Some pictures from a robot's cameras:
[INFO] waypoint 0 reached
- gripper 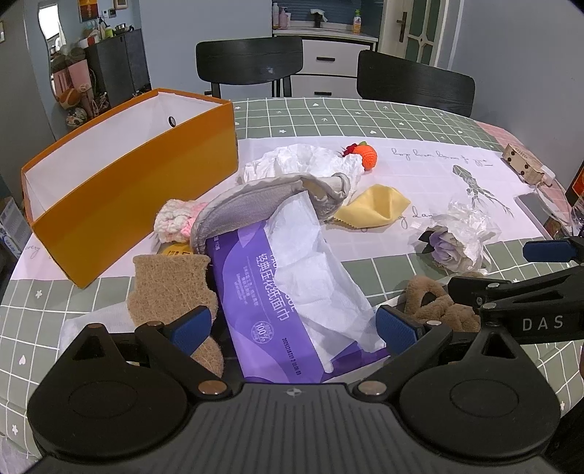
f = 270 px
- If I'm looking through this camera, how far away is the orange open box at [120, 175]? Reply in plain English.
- Roughly 9.6 inches.
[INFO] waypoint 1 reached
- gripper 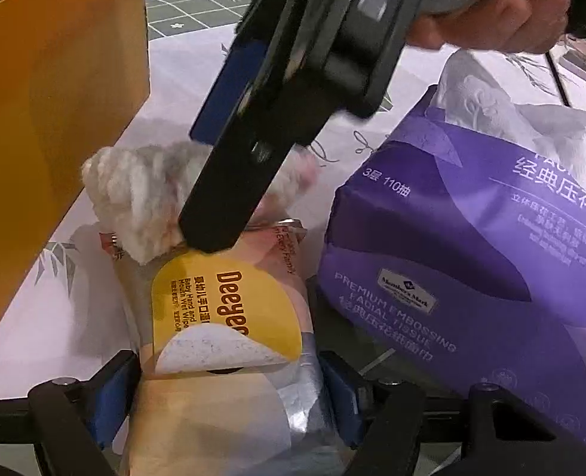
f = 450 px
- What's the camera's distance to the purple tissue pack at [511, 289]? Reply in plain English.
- About 4.3 inches.
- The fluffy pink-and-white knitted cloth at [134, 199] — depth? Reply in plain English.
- Approximately 5.3 inches.
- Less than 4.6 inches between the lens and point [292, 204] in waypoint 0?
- Nope
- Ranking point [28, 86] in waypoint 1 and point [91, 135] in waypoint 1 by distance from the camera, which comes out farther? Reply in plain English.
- Point [91, 135] in waypoint 1 lies farther out.
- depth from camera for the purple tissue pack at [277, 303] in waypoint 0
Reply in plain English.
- 6.9 inches.
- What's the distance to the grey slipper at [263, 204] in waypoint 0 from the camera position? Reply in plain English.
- It's about 8.7 inches away.
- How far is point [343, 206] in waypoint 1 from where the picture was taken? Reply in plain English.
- I'd estimate 5.3 inches.
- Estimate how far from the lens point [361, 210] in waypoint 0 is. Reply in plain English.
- Looks like 12.9 inches.
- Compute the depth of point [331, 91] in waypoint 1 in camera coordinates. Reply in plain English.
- Its depth is about 3.5 inches.
